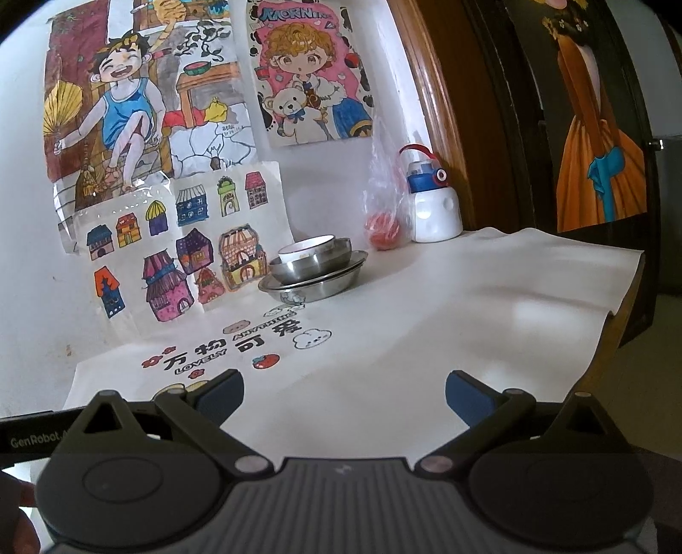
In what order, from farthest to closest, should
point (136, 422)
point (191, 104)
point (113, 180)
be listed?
point (191, 104)
point (113, 180)
point (136, 422)

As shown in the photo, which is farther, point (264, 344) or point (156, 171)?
point (156, 171)

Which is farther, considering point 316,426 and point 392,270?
point 392,270

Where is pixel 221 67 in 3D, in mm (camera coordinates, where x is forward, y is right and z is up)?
(429, -223, 413)

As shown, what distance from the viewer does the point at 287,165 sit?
1.762 ft

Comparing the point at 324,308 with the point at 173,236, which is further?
the point at 173,236

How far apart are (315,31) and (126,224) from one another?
1.770 ft

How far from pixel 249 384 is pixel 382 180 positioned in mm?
438

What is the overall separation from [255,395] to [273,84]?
54.4 centimetres

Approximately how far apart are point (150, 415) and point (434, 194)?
566mm

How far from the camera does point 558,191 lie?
2.324ft

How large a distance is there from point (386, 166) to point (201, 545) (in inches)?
23.34

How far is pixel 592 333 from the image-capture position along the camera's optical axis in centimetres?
18.8

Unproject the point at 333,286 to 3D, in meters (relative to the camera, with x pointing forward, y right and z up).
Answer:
(0.421, -0.016, 0.013)

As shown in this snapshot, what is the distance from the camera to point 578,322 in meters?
0.21

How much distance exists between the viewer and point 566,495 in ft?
0.12

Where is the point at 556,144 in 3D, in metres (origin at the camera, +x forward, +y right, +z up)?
(0.660, 0.593, 0.425)

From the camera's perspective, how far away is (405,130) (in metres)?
0.66

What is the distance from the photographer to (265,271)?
547 millimetres

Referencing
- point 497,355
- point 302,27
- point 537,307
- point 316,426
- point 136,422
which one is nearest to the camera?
point 136,422

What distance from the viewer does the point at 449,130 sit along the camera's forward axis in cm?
57.1

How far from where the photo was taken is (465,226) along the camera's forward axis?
25.04 inches

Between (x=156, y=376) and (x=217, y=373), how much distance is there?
0.304 ft
